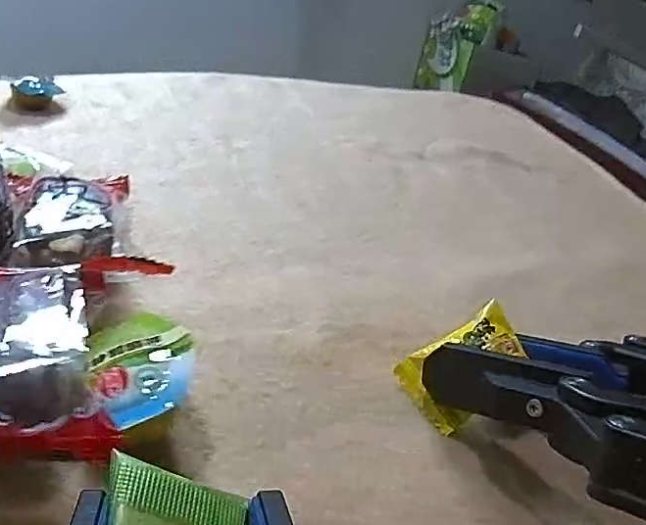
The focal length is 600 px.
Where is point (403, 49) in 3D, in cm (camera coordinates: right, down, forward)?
(15.8, -38.4, 104.2)

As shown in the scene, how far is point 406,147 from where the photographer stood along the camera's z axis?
0.399 meters

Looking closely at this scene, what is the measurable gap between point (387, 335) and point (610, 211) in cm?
28.9

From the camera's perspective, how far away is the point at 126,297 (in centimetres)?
19.9

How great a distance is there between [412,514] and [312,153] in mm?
235

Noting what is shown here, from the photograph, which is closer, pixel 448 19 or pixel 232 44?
pixel 232 44

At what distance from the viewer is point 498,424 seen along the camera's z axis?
0.644 ft

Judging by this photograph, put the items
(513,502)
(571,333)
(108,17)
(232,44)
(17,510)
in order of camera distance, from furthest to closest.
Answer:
1. (232,44)
2. (108,17)
3. (571,333)
4. (513,502)
5. (17,510)

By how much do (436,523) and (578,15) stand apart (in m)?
1.347

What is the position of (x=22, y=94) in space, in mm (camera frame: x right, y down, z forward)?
(-166, -103, 308)

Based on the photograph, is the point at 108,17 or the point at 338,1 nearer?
the point at 108,17

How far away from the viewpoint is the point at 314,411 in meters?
0.178

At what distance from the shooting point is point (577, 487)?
18.3 centimetres

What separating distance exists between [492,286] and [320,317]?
99 mm

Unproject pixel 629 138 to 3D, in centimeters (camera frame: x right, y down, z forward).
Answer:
(64.0, -26.9, 111.3)

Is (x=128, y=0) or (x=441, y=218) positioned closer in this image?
(x=441, y=218)

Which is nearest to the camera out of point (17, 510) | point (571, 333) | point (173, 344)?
point (17, 510)

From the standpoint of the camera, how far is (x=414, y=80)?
1.096 meters

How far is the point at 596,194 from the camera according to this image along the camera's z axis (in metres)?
0.442

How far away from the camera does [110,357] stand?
0.141 m

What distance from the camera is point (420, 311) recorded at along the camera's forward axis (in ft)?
0.783

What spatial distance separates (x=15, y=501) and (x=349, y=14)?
95.4cm
